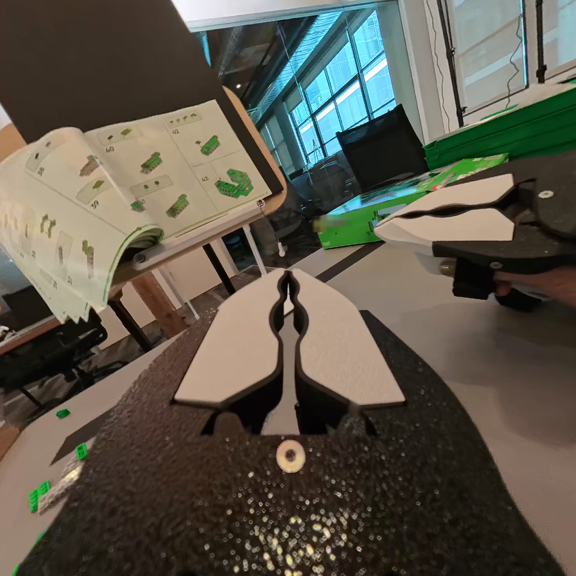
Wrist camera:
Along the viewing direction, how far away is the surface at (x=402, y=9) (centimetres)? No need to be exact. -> 308 centimetres.
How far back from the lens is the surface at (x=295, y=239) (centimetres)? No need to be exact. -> 348 centimetres.
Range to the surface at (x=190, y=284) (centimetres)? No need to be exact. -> 368 centimetres.
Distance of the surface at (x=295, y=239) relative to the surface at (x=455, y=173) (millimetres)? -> 3098 millimetres.
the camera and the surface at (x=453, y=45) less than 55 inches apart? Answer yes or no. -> No.
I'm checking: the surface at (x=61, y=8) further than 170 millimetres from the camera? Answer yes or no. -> Yes.
